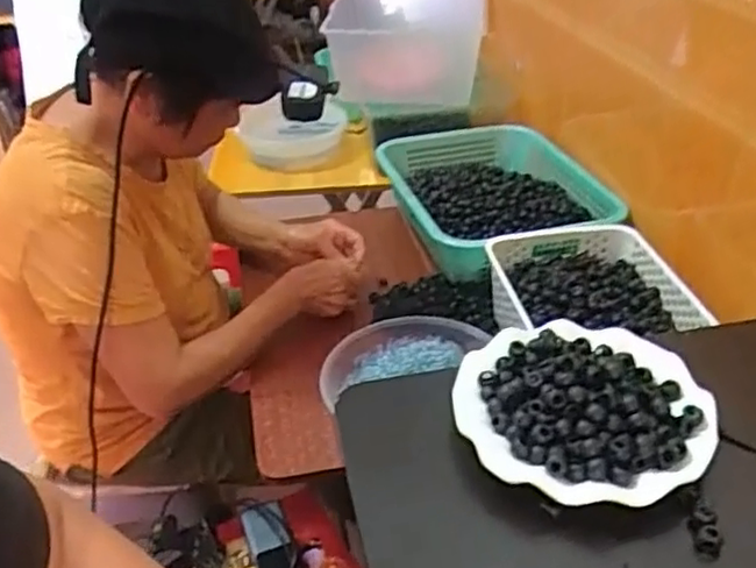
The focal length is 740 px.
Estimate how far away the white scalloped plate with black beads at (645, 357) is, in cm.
54.8
